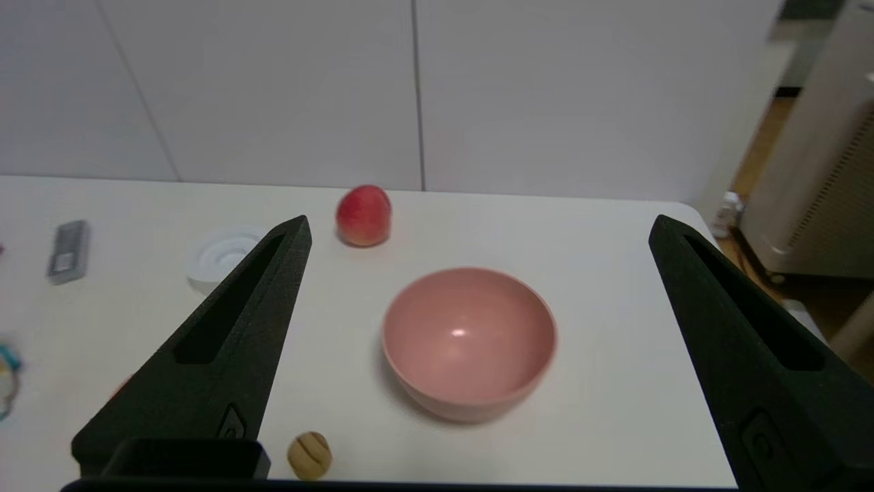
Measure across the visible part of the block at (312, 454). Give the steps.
Actual size ≈ 3.1 cm
Edges: (291, 465), (328, 446)
Apparent size = √((328 - 291)² + (465 - 446)²) = 42 px
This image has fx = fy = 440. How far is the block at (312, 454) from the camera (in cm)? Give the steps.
Distance from the camera = focal length × actual size / apparent size = 440 × 3.1 / 42 = 32.5 cm
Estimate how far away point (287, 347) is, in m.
0.46
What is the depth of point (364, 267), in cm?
55.3
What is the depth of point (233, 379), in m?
0.07
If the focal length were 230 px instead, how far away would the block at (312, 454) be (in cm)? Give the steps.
Distance from the camera = focal length × actual size / apparent size = 230 × 3.1 / 42 = 17.0 cm
